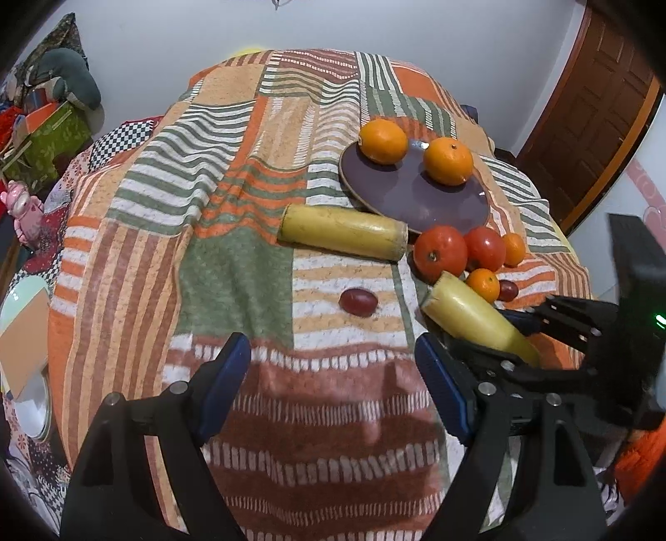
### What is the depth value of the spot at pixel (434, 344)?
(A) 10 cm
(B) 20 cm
A

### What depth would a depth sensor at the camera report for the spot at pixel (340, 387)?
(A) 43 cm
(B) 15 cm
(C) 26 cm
B

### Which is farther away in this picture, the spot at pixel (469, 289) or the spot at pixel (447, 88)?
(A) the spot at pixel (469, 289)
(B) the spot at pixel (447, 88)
B

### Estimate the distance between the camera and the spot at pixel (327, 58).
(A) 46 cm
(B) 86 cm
A

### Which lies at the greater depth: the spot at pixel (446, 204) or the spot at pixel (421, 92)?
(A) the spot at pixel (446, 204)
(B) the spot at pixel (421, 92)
B

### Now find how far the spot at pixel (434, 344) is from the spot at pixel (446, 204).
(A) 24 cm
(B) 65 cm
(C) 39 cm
A

